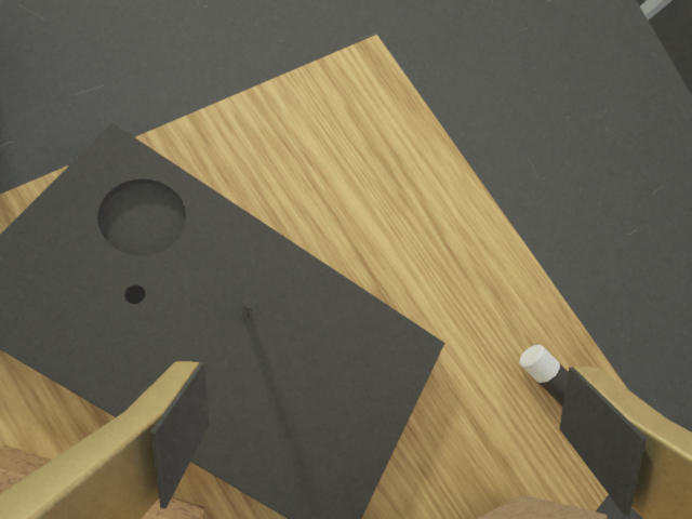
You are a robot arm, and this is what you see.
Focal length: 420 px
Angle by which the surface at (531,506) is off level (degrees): 90°
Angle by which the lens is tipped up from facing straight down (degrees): 21°
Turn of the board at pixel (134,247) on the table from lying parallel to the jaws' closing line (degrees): 30°
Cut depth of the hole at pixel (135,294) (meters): 0.007 m
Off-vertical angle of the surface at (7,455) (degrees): 0°
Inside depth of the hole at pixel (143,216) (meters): 0.005 m
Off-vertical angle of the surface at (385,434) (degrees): 90°
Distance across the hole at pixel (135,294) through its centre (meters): 0.008 m
